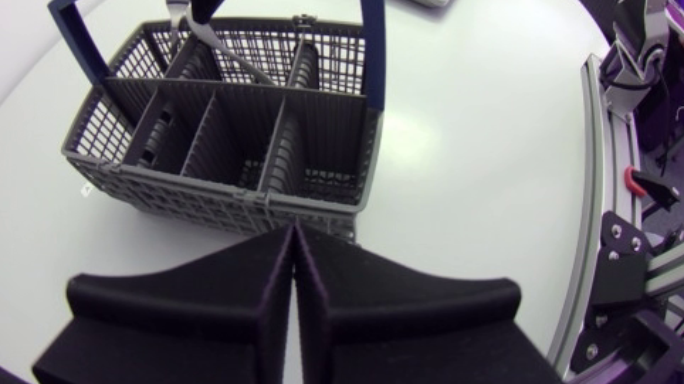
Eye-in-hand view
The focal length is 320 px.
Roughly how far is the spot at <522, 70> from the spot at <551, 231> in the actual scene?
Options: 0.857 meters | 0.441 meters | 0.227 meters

0.227 meters

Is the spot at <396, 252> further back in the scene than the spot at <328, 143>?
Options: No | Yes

Yes

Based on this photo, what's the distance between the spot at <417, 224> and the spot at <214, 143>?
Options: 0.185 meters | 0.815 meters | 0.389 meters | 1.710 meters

0.185 meters

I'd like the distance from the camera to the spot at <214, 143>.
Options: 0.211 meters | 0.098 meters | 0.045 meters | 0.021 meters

0.211 meters

